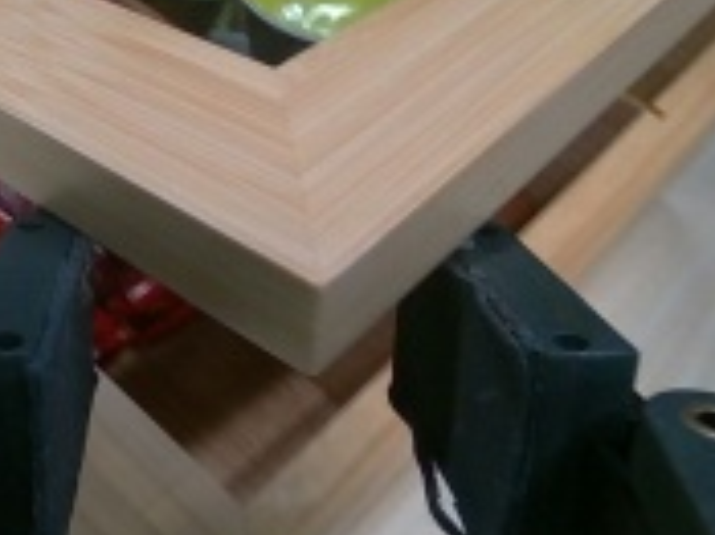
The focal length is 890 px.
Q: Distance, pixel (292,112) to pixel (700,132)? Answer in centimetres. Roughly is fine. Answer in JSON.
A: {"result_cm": 15}
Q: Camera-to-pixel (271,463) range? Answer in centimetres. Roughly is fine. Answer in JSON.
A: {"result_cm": 20}
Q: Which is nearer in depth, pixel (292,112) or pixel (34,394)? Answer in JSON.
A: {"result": "pixel (34,394)"}
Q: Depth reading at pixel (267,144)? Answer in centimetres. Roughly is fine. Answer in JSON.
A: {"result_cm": 9}
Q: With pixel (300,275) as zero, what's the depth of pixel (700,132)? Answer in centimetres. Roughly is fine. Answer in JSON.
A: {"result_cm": 14}
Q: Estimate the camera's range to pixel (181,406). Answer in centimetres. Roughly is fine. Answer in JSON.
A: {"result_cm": 21}
